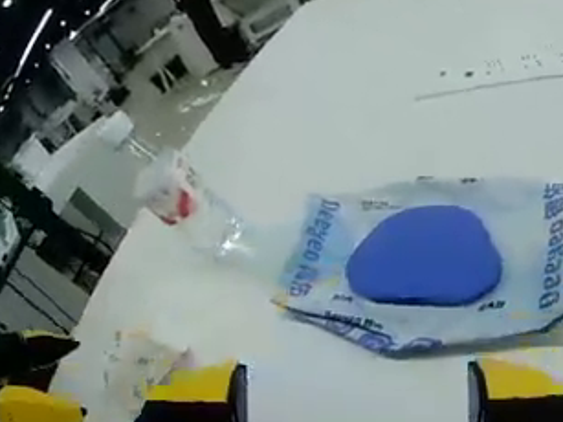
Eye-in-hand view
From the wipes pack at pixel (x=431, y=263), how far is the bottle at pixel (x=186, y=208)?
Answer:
0.219 m
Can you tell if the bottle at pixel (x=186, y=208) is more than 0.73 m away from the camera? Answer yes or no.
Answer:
no
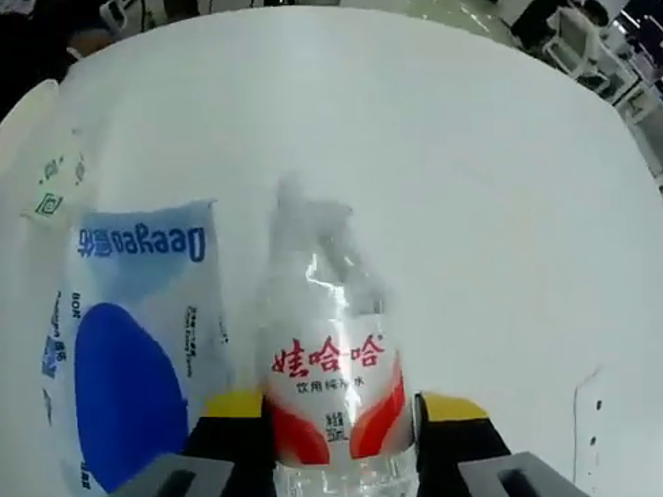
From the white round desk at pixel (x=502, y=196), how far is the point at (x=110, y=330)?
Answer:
0.261 m
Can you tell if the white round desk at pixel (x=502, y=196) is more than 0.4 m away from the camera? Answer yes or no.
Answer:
no
